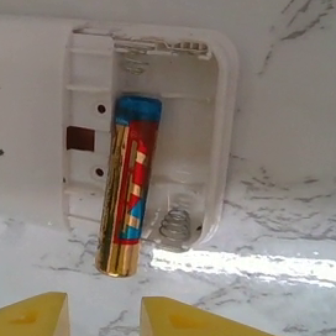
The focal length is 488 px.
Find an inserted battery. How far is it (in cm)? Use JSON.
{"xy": [126, 183], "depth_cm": 11.4}
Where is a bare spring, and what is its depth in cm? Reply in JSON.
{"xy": [174, 224], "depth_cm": 12.6}
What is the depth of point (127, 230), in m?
0.117
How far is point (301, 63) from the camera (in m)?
0.106
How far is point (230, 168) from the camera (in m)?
0.118
